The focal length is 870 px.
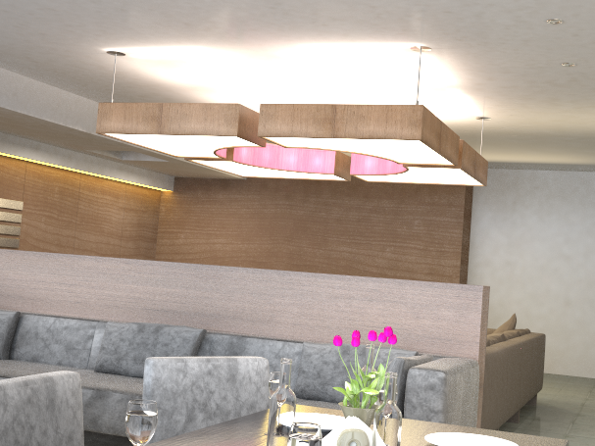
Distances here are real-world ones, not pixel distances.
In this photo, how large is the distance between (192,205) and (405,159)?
5934 mm

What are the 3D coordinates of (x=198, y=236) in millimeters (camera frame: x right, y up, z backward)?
(-1339, -185, -11868)

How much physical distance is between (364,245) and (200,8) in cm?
623

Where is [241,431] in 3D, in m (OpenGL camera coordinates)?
(-0.13, -0.48, -1.99)

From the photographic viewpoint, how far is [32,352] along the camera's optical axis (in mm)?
5349

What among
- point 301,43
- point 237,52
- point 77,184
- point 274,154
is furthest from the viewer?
point 77,184

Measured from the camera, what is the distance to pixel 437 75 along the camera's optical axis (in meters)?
6.25

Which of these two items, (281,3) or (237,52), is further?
(237,52)

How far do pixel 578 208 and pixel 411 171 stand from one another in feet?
13.8

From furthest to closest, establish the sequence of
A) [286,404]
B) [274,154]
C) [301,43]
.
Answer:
[274,154] → [301,43] → [286,404]

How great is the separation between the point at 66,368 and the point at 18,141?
15.2 ft

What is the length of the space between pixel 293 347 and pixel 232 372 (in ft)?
7.95

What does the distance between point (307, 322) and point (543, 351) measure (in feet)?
10.9

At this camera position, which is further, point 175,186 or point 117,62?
point 175,186

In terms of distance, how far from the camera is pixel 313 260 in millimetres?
11215

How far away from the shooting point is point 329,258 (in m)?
11.1

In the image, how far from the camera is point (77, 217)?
1045 centimetres

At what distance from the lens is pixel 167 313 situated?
5255mm

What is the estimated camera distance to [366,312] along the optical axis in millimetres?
4784

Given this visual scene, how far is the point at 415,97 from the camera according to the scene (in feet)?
23.1

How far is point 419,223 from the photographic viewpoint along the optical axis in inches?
422

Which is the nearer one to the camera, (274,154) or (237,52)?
(237,52)

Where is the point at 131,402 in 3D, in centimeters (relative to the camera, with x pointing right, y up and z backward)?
(-27, -29, -144)
